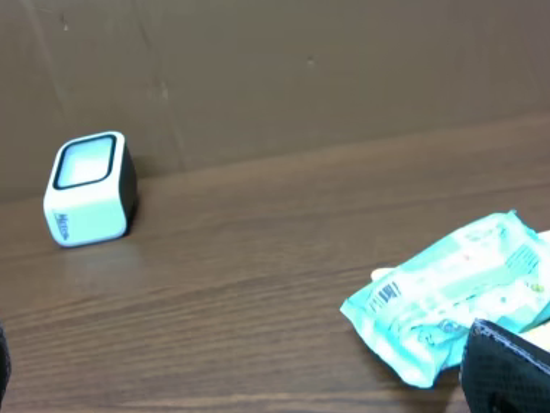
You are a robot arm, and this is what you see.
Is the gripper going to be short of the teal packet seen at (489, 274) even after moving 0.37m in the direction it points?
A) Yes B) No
B) No
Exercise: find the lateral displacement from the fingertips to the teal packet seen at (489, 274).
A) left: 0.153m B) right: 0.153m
B) right: 0.153m
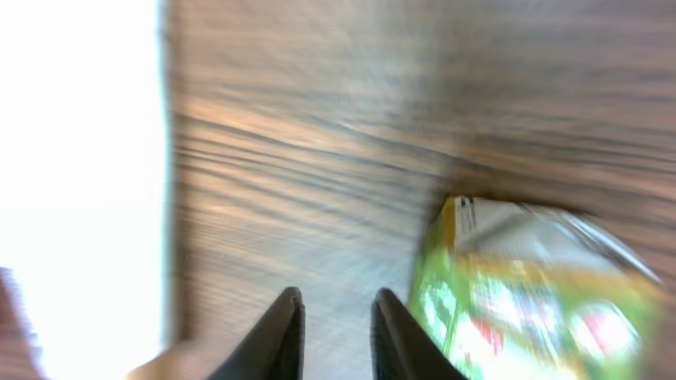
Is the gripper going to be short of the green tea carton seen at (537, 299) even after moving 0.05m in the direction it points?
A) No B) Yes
A) No
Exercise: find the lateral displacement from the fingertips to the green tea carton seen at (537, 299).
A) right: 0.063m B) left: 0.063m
A) right: 0.063m
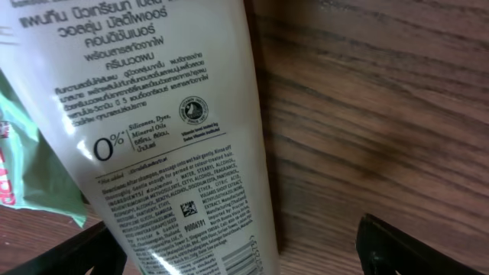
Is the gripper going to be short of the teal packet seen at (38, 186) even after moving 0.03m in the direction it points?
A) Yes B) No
B) No
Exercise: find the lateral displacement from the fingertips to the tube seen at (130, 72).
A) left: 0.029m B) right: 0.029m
A) left: 0.029m
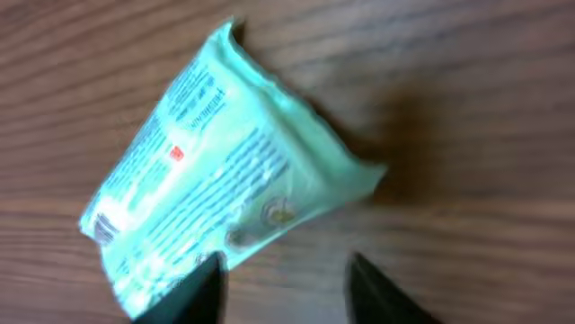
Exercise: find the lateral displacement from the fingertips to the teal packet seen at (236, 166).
Left: 0.016m
